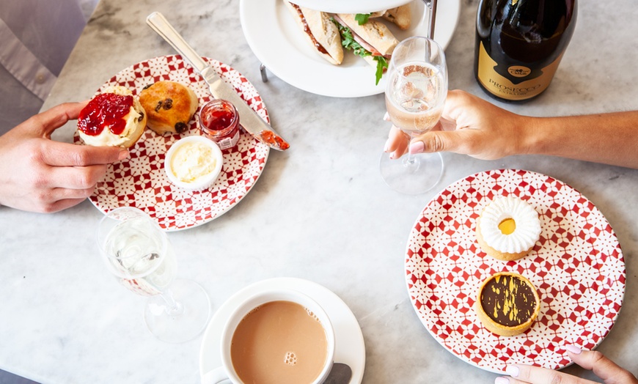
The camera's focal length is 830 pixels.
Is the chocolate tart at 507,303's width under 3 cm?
no
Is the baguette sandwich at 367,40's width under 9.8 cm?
yes
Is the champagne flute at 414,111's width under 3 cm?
no
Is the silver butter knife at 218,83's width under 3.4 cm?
yes
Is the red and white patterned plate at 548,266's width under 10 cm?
no
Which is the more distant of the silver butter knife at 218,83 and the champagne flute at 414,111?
the silver butter knife
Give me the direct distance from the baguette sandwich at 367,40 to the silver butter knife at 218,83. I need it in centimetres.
17.2 cm
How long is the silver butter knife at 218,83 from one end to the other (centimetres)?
21.0 cm
